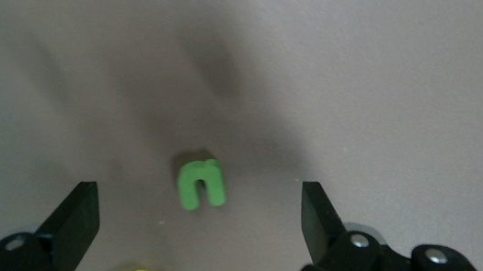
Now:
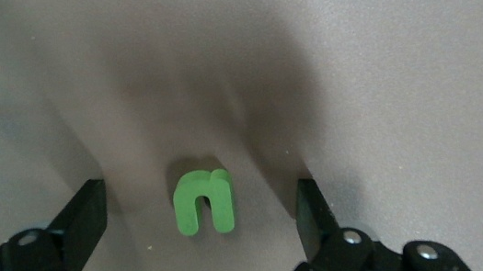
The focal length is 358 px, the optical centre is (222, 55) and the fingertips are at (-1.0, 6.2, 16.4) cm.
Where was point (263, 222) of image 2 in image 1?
[248, 197]
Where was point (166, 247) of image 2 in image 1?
[174, 220]
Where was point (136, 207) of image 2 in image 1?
[146, 191]
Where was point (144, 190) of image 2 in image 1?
[151, 177]
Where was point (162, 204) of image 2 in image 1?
[168, 188]
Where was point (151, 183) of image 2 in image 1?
[157, 171]
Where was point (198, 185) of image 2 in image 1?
[195, 171]
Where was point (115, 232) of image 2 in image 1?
[132, 212]
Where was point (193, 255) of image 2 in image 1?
[196, 226]
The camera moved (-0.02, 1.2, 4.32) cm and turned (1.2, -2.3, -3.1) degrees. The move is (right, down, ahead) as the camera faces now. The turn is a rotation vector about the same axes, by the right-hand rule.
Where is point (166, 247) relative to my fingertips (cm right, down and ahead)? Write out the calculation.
In image 1: (174, 220)
Lens distortion: small
Corrected for the turn = (174, 220) rotated by (-1.2, 2.3, 3.1) degrees = (179, 226)
Parallax in y = 226 - 247 = -21 px
Pixels from centre = 226 - 55 = 171 px
Depth = (focal length × move down - pixels from centre × move ahead) / parallax = (358 × 1.2 - 171 × 4.32) / (-21) = (429.6 - 738.72) / (-21) = -309.12 / (-21) = 14.7 cm
Right of the camera = (x - centre x) × depth / focal length = (166 - 222) × 14.7 / 358 = -2.3 cm
Down from the camera = (y - centre y) × depth / focal length = (247 - 55) × 14.7 / 358 = 7.9 cm
From the fingertips = (right, down, depth) - fingertips = (-2.3, 7.9, 14.7) - (-1.0, 6.2, 16.4) = (-1.3, 1.7, -1.7) cm
Between the fingers? maybe
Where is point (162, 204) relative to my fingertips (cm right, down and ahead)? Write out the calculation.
In image 1: (168, 188)
Lens distortion: small
Corrected for the turn = (168, 188) rotated by (-1.2, 2.3, 3.1) degrees = (175, 193)
Parallax in x = 175 - 162 = 13 px
Pixels from centre = 175 - 222 = -47 px
Depth = (focal length × move right - pixels from centre × move ahead) / parallax = (358 × (-0.02) - (-47) × 4.32) / 13 = (-7.16 - (-203.04)) / 13 = 195.88 / 13 = 15.1 cm
Right of the camera = (x - centre x) × depth / focal length = (162 - 222) × 15.1 / 358 = -2.5 cm
Down from the camera = (y - centre y) × depth / focal length = (204 - 55) × 15.1 / 358 = 6.3 cm
From the fingertips = (right, down, depth) - fingertips = (-2.5, 6.3, 15.1) - (-1.0, 6.2, 16.4) = (-1.5, 0.1, -1.3) cm
Between the fingers? yes
